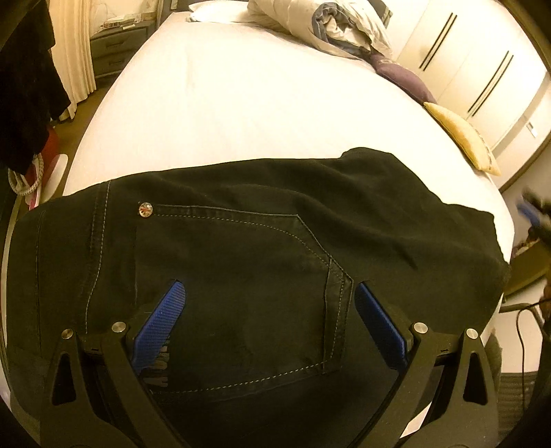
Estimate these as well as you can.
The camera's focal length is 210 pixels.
1. Give me the depth of the black pants at <240, 248>.
A) 0.06 m
B) 0.09 m
C) 0.15 m
D) 0.04 m
C)
2. Give me the depth of point <173, 311>.
A) 0.09 m
B) 0.06 m
A)
3. Give me the depth of point <179, 268>.
A) 0.53 m
B) 0.26 m
C) 0.13 m
C)
4. Give me the depth of point <180, 204>.
A) 0.06 m
B) 0.26 m
C) 0.15 m
D) 0.09 m
C)
5. Give me the depth of point <172, 319>.
A) 0.87 m
B) 0.19 m
C) 0.41 m
D) 0.09 m
D)
6. Give me the depth of point <239, 256>.
A) 0.28 m
B) 0.15 m
C) 0.54 m
B)
7. Find the distance between point <186, 196> and the black pants at <240, 248>.
A) 0.03 m
B) 0.06 m
C) 0.02 m
D) 0.12 m
B)
